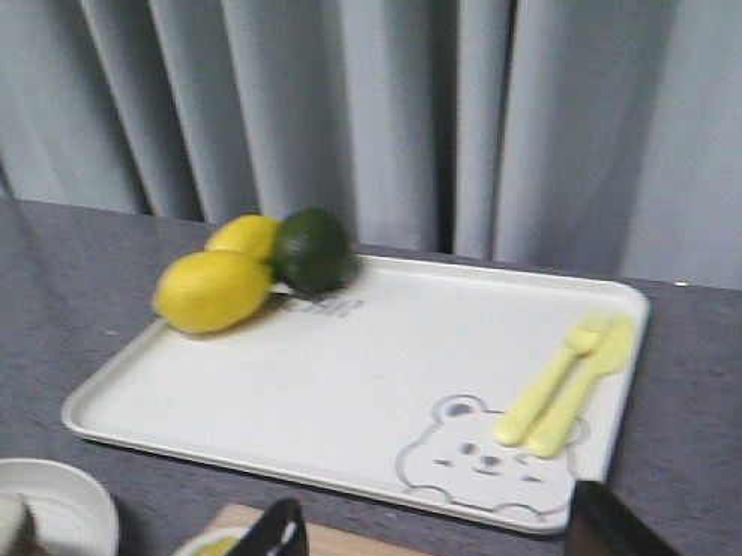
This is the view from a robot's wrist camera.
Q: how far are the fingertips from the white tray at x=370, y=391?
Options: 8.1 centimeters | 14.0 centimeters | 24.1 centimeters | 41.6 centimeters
41.6 centimeters
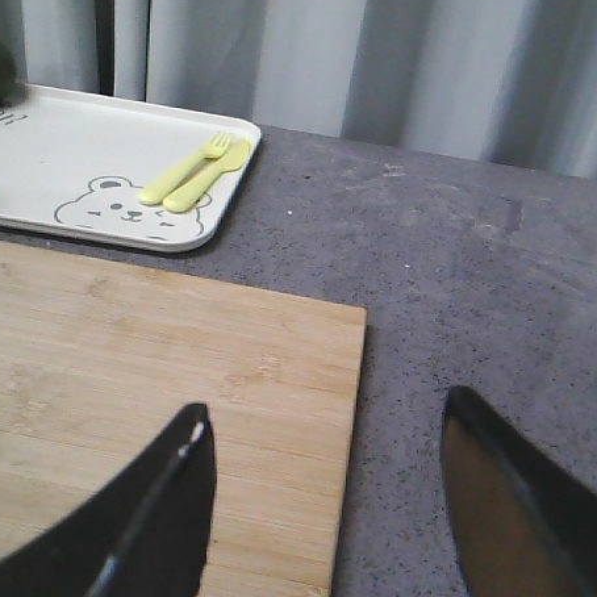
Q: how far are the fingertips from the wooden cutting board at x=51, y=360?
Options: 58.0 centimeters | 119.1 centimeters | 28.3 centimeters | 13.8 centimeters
28.3 centimeters
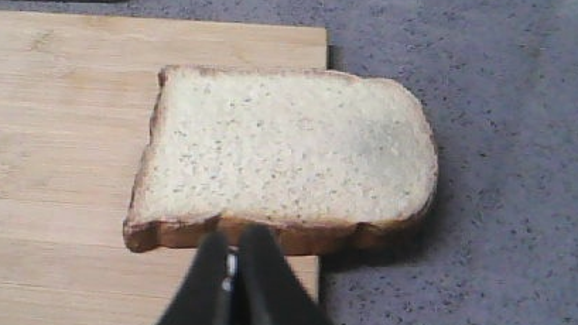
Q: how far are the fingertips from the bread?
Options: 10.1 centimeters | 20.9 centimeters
20.9 centimeters
